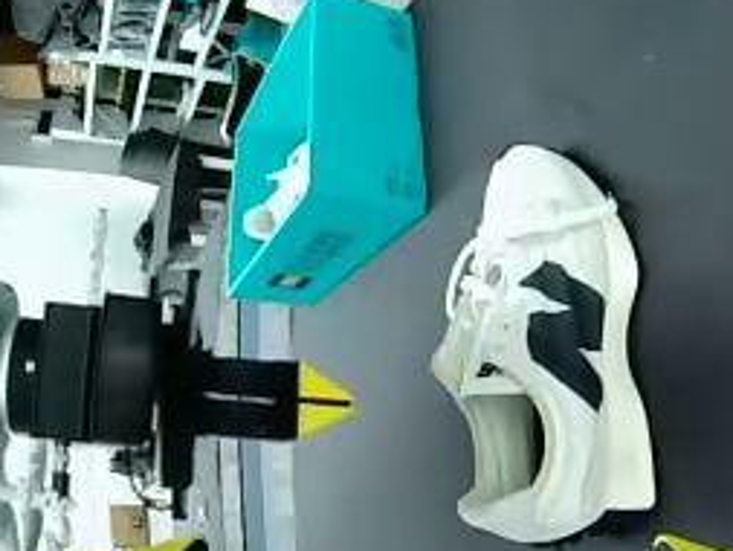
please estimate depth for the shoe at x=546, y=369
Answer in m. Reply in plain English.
The shoe at x=546, y=369 is at a depth of 0.364m.

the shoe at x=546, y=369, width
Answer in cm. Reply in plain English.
For the shoe at x=546, y=369, the width is 13.2cm.

